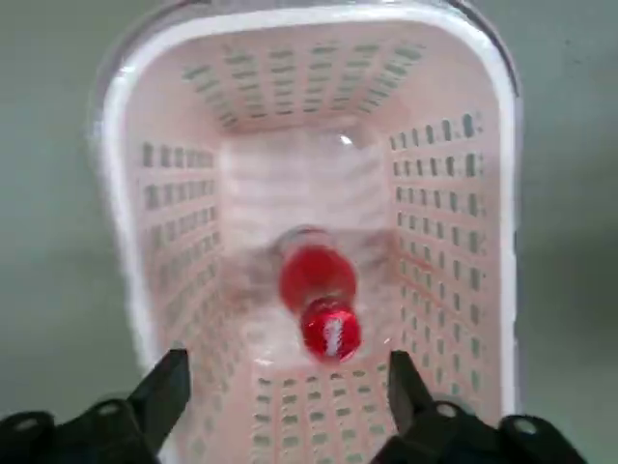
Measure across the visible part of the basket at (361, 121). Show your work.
Actual span ~ 19.7 cm
Edge pixels: (116, 233), (514, 231)
Apparent span = sqrt((514 - 116)**2 + (233 - 231)**2) = 398 px
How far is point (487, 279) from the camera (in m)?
0.210
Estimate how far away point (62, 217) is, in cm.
33.2
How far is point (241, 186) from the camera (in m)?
0.337
